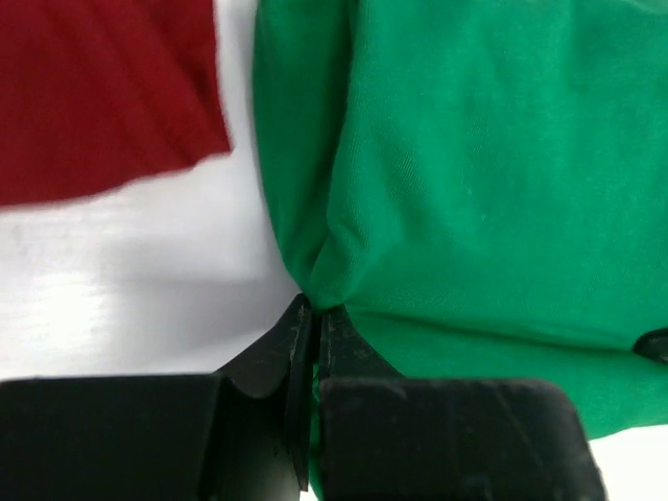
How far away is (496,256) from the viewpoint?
14.9cm

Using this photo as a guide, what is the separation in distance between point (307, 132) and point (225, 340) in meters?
0.08

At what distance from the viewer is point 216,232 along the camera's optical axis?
13.1 cm

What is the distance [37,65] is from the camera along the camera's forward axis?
0.09 metres

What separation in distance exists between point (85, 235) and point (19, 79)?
45 millimetres

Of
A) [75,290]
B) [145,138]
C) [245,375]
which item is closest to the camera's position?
[245,375]

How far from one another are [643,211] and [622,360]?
0.222 feet

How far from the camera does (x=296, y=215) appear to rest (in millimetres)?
129

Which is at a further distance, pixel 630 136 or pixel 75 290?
pixel 630 136

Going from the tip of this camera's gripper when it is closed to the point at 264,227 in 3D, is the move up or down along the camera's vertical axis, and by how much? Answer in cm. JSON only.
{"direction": "up", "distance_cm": 2.6}

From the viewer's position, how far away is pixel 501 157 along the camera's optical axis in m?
0.14

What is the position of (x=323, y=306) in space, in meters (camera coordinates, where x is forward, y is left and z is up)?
(0.125, 0.004, -0.015)

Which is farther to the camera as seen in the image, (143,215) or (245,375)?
(143,215)

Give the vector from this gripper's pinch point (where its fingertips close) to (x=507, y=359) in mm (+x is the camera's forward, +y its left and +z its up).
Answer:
(14, -74, -25)

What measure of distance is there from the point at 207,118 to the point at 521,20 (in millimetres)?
106

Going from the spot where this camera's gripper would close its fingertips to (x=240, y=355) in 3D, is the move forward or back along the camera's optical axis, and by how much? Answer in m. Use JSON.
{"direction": "back", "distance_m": 0.061}

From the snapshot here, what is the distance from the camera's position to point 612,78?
14.9 centimetres

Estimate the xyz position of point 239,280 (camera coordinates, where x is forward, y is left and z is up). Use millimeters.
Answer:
(139, 33, -8)

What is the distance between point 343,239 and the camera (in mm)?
128

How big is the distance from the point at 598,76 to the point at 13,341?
214mm

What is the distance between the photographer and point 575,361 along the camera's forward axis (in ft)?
0.57

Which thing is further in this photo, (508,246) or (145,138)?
(508,246)

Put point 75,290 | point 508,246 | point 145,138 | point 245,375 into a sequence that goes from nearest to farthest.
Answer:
point 245,375 < point 145,138 < point 75,290 < point 508,246

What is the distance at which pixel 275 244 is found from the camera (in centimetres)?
14.0

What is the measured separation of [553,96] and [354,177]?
8.1cm

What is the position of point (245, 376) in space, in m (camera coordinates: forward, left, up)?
(0.075, 0.017, -0.022)

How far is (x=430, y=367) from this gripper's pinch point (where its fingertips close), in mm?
48
